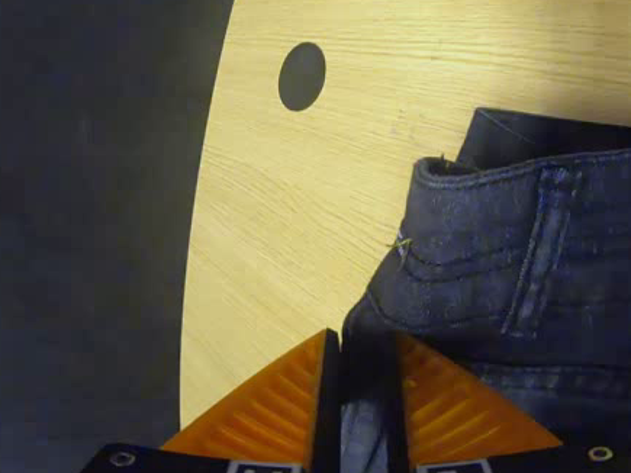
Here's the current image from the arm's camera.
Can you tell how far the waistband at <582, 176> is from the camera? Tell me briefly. Estimated at 13.0 cm.
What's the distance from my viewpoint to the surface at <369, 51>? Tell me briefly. Roughly 26.7 cm.
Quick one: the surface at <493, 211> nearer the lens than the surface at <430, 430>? No.
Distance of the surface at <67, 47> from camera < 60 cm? Yes.
